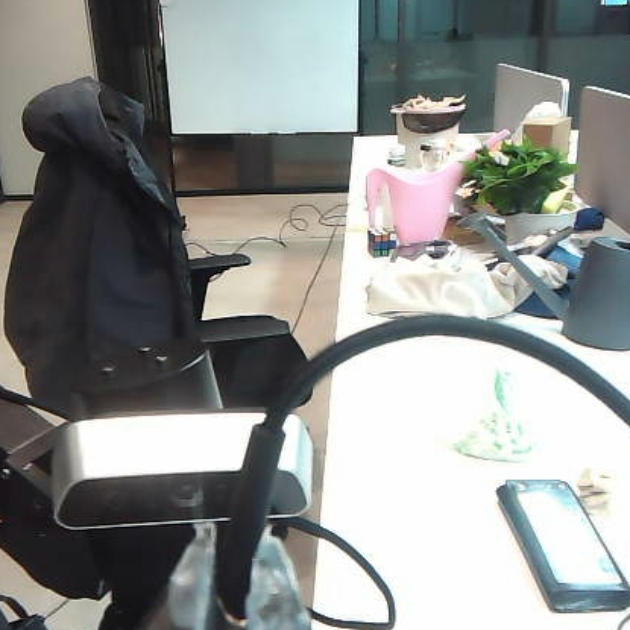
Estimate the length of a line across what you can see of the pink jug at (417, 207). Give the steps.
True span ~ 16.4 cm
Endpoints: (414, 171), (420, 242)
Apparent span = sqrt((420 - 414)**2 + (242 - 171)**2) = 71 px
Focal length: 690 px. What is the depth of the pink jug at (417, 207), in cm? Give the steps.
Distance = focal length * true span / apparent span = 690 * 16.4 / 71 = 159.4 cm
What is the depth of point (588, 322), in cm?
118.2
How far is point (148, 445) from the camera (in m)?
0.197
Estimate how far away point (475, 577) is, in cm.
69.1
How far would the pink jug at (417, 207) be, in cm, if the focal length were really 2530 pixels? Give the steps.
Distance = focal length * true span / apparent span = 2530 * 16.4 / 71 = 584.4 cm
